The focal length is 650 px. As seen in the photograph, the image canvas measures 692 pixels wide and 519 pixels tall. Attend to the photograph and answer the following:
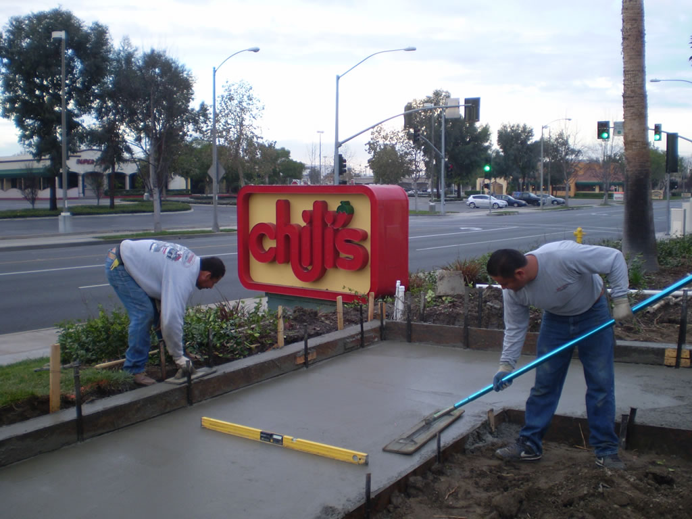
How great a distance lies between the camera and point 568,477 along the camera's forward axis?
153 inches

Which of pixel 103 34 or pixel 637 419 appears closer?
pixel 637 419

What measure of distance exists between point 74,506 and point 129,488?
32cm

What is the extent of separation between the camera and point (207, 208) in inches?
2218

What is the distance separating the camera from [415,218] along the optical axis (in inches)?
1747

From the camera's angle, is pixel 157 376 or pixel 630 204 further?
pixel 630 204

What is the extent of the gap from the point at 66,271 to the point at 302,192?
10.1 m

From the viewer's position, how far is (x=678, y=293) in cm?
823

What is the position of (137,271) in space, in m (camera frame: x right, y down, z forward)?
(-1.69, 0.10, 5.29)

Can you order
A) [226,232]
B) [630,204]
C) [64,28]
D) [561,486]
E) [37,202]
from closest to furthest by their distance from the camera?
[561,486] → [630,204] → [226,232] → [64,28] → [37,202]

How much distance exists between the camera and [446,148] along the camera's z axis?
7069 cm

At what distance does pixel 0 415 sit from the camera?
4.58m

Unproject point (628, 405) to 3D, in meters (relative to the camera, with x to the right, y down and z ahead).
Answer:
(2.29, 1.18, 5.27)

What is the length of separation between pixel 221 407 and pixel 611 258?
3.27m

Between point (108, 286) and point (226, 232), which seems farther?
point (226, 232)

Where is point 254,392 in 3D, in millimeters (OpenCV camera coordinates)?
(-818, 1186, 5820)

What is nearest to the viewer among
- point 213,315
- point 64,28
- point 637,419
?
point 637,419

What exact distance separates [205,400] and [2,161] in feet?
269

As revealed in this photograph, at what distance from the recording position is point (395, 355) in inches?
280

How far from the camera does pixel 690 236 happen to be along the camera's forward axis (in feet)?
50.7

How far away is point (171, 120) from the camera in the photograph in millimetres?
29125

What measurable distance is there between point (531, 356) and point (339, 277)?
10.7ft

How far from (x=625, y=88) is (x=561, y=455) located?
949cm
